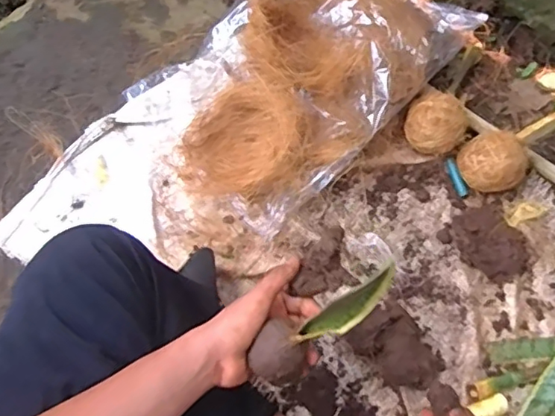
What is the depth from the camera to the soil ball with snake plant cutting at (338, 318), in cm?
45.8
